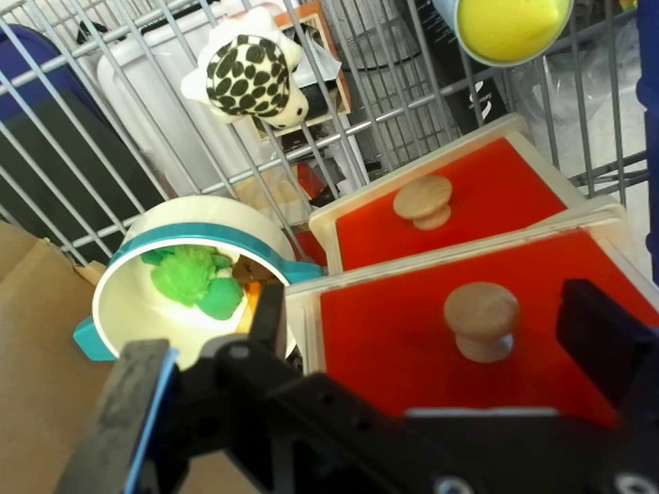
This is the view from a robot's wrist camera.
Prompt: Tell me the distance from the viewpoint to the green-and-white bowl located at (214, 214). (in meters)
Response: Close to 0.300 meters.

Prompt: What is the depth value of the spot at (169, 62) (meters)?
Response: About 0.661 meters from the camera.

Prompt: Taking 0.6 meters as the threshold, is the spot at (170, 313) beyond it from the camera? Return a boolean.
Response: false

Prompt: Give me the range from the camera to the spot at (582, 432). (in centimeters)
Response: The spot at (582, 432) sits about 9.1 centimeters away.

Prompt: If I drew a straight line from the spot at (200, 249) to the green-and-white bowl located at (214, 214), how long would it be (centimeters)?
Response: Looks like 3.4 centimeters.

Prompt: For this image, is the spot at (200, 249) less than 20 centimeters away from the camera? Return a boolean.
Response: false

